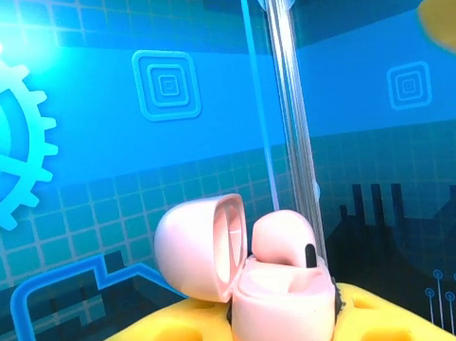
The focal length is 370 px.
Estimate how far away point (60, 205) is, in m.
0.496
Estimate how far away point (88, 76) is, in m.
0.528
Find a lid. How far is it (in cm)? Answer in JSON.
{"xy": [200, 235], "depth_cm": 6.7}
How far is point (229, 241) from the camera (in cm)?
8.0
